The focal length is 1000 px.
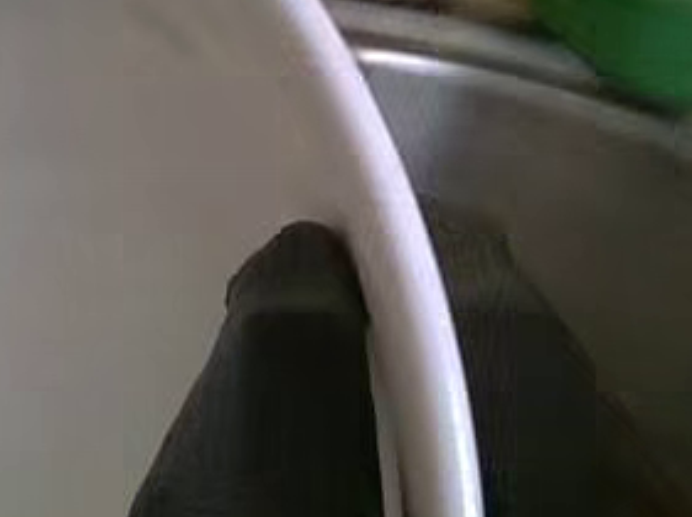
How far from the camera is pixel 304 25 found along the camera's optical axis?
0.236 ft

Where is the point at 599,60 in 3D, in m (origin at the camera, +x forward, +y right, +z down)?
(0.370, 0.094, -0.074)

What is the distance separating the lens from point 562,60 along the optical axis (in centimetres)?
37.5

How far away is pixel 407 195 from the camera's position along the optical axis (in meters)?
0.069

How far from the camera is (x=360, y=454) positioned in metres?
0.062

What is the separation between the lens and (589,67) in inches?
14.78

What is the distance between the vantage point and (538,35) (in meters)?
0.386

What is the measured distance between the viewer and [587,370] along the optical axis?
0.226 feet

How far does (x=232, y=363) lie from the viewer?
0.223 ft

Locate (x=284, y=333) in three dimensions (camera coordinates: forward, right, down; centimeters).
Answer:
(6.9, -0.4, 0.5)

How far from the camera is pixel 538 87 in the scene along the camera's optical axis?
1.175 feet
